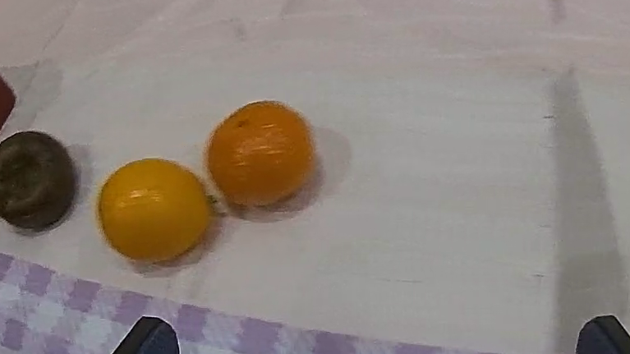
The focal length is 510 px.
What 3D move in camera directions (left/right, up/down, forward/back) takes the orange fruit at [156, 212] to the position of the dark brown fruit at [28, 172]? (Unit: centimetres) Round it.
7cm left, 1cm up, 2cm forward

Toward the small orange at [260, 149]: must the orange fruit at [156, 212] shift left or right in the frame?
right

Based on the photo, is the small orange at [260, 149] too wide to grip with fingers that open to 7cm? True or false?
false

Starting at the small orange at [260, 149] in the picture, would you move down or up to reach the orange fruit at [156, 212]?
down

